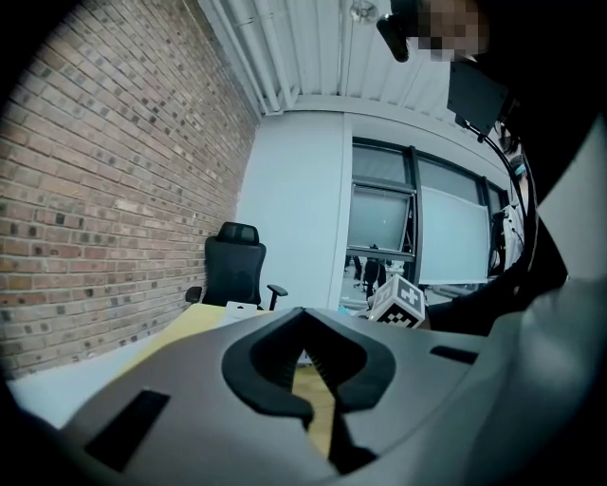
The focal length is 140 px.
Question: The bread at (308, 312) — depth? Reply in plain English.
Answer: I don't see any bread in this image.

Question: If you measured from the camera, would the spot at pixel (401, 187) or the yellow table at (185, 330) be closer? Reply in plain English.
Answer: The nearer one is the yellow table at (185, 330).

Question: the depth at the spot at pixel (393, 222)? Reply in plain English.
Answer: I'd say 1.65 metres.

